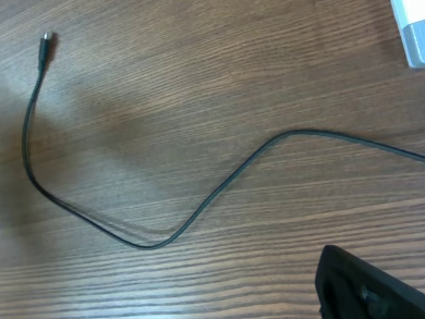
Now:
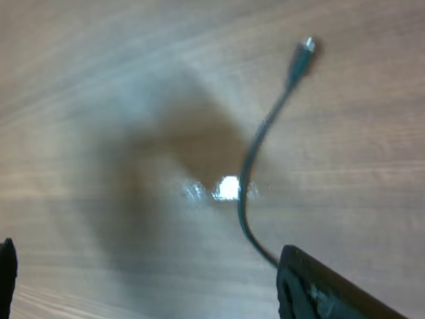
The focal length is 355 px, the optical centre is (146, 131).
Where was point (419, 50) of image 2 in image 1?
[108, 35]
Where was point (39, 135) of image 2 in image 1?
out of view
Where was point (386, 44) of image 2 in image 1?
[91, 32]
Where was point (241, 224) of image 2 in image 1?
[30, 177]
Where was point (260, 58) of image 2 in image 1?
[23, 50]
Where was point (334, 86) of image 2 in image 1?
[68, 65]
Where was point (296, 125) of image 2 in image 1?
[52, 97]
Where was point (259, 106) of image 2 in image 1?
[28, 87]
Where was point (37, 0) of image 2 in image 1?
out of view
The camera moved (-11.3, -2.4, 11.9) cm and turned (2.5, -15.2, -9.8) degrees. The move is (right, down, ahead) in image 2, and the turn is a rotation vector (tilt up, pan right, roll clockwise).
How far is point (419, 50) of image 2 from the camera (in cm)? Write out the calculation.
In image 1: (108, 35)
Lens distortion: small
Corrected for the turn = (108, 35) rotated by (-2.5, 15.2, 9.8) degrees = (218, 53)
Shift in x = 218 − 419 = -201 px
Pixels from centre = 218 − 146 = 72 px
Depth = (focal length × move right − pixels from centre × move ahead) / shift = (355 × (-11.3) − 72 × 11.9) / (-201) = (-4011.5 − 856.8) / (-201) = -4868.3 / (-201) = 24.2 cm
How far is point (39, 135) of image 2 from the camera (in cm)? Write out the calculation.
In image 1: out of view, so can't triangulate
Depth ≈ 49.8 cm
